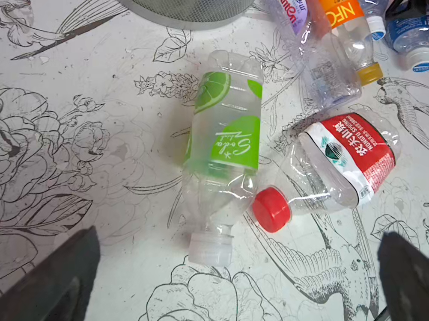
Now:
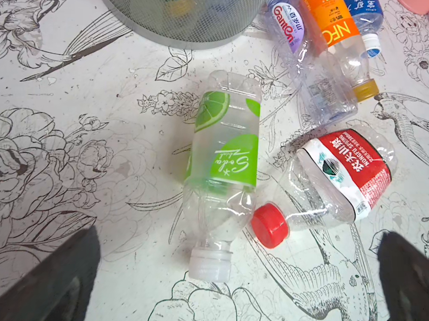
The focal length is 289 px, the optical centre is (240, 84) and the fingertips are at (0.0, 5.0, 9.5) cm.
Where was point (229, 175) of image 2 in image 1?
[230, 158]
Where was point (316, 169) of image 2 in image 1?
[319, 153]
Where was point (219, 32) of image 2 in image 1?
[219, 11]
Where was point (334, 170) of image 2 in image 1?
[337, 154]
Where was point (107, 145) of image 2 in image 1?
[103, 127]
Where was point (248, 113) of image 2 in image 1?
[249, 94]
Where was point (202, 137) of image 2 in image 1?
[202, 119]
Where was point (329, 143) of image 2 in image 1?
[332, 127]
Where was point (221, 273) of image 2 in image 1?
[222, 257]
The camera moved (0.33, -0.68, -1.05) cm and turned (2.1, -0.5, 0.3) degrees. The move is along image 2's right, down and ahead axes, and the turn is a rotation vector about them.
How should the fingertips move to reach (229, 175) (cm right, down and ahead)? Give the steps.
Same point in image 1: (230, 158)
Lens distortion: small
With the camera's turn undone = (230, 158) rotated by (-2.1, 0.5, -0.3) degrees = (233, 169)
Disparity in y = 169 - 175 = -6 px, too small to triangulate
Depth by eye ≈ 23.2 cm
Right of the camera ≈ -0.8 cm
Down from the camera ≈ 6.8 cm
From the fingertips = (right, down, depth) - fingertips = (-0.8, 6.8, 23.2) - (0.0, 5.0, 9.5) = (-0.8, 1.8, 13.7) cm
Is that point where the fingertips would close? no
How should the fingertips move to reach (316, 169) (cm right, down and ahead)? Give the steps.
Same point in image 1: (319, 153)
Lens distortion: small
With the camera's turn undone = (319, 153) rotated by (-2.1, 0.5, -0.3) degrees = (323, 164)
Disparity in x = 323 - 316 = 7 px, too small to triangulate
Depth by eye ≈ 29.6 cm
Right of the camera ≈ 7.9 cm
Down from the camera ≈ 8.2 cm
From the fingertips = (right, down, depth) - fingertips = (7.9, 8.2, 29.6) - (0.0, 5.0, 9.5) = (7.9, 3.2, 20.1) cm
Is that point where the fingertips would close? no
